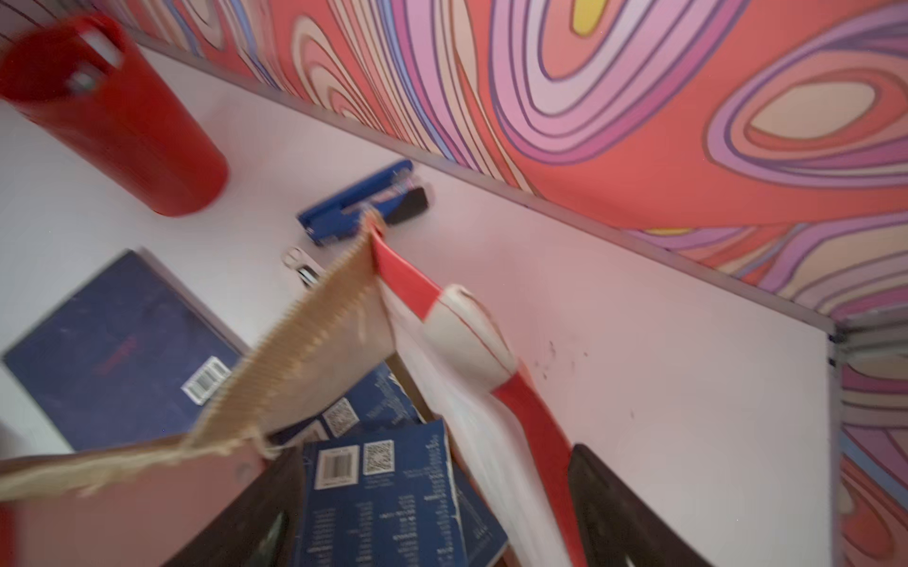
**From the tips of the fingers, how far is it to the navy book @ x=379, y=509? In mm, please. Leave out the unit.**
197

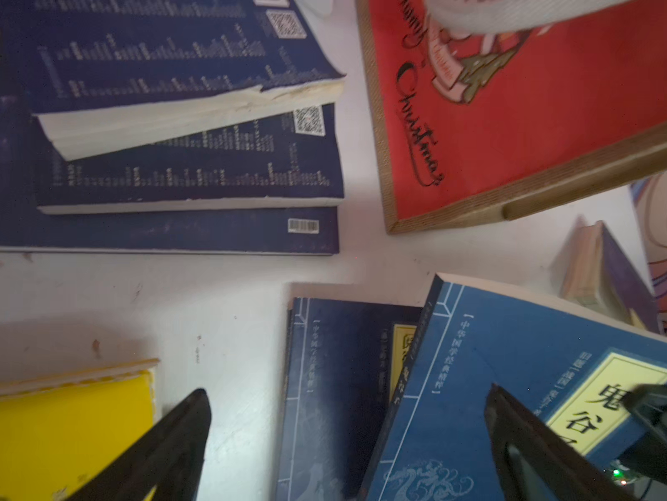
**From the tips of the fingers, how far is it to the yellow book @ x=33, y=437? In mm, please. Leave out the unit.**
150

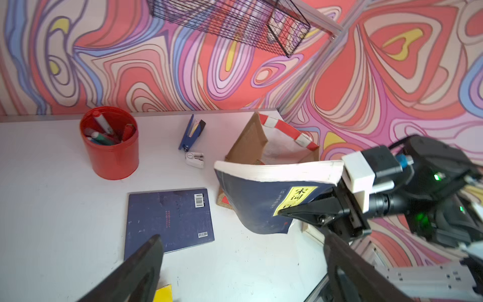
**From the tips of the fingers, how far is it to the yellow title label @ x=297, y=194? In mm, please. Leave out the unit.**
124

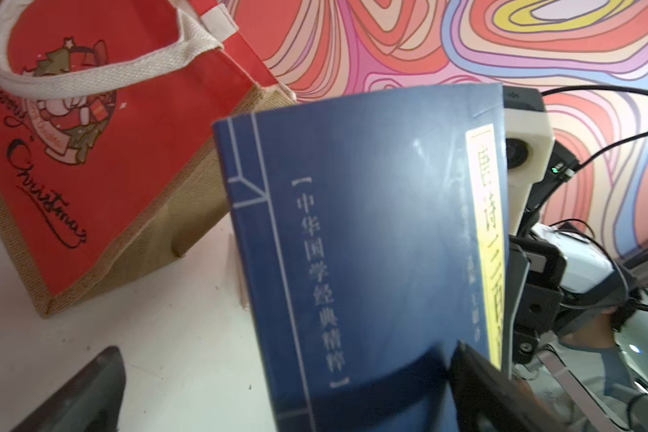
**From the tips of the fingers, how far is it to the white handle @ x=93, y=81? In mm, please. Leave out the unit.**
196

